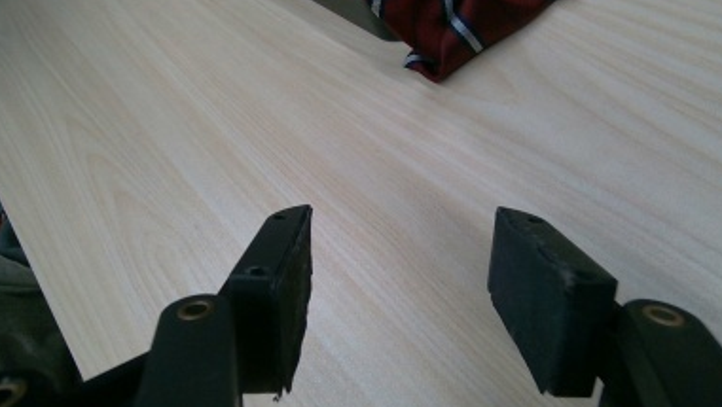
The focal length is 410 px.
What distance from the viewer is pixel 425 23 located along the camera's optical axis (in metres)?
0.17

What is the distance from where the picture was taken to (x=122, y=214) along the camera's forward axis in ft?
0.76

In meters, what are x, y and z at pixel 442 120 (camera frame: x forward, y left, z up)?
(0.185, -0.037, 0.037)

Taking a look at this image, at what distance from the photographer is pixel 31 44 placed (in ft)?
1.06

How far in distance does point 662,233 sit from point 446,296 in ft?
0.26

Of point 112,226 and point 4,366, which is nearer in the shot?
point 112,226

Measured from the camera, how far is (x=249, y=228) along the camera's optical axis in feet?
0.66

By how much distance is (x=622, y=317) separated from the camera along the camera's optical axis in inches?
2.70

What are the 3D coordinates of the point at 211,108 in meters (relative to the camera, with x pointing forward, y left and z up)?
(0.235, 0.085, 0.054)

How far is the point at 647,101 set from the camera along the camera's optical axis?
0.16 m

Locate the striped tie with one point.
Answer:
(463, 12)

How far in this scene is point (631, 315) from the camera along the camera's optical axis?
6.6 cm

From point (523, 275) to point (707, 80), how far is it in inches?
5.26

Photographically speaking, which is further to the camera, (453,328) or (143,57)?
(143,57)

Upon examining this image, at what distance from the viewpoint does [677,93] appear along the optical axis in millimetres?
157

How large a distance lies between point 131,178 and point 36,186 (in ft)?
0.27

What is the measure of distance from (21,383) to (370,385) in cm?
12.5

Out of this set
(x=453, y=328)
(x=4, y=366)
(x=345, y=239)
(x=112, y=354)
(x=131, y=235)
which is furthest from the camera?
(x=4, y=366)
